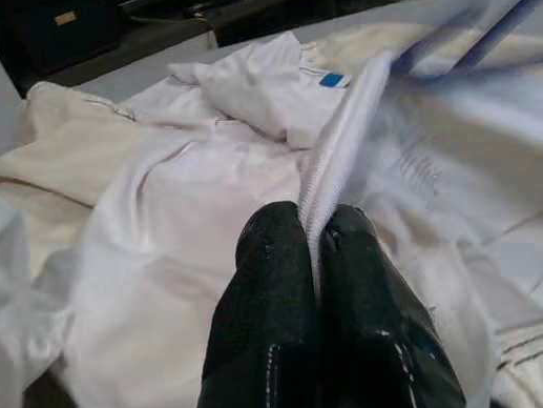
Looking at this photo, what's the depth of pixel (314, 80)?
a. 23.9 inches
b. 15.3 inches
b
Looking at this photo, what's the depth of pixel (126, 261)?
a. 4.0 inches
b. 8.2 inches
b
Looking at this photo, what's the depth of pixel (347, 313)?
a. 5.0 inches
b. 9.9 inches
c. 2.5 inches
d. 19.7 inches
c
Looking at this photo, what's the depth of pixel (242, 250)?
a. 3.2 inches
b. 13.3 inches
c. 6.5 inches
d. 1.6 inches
a
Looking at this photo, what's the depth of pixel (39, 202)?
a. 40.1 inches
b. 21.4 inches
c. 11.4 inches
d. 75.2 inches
c
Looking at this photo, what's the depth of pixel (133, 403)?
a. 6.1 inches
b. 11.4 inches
a
